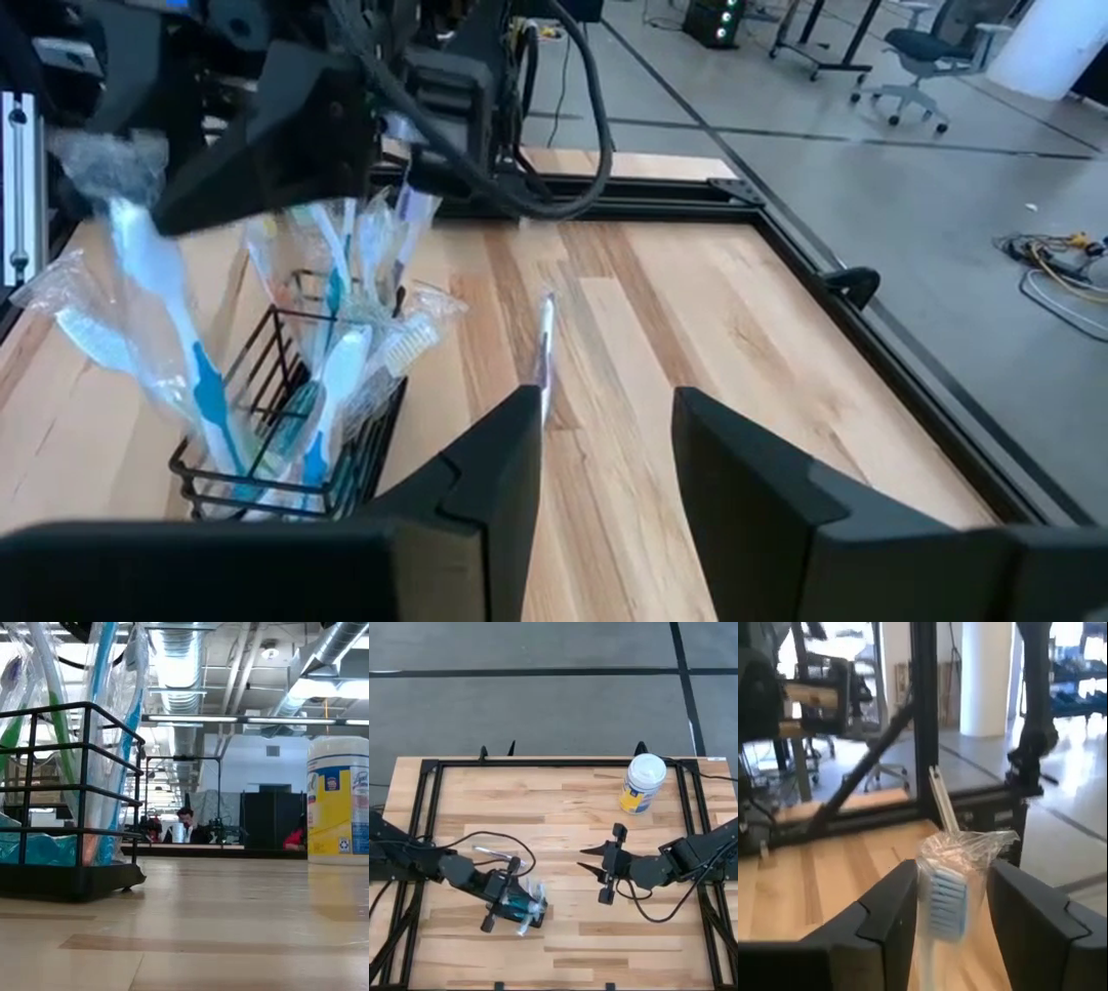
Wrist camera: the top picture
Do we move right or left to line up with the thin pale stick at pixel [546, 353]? For the thin pale stick at pixel [546, 353], it's left.
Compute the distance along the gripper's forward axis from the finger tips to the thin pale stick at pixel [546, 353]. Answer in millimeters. Close to 345 mm.
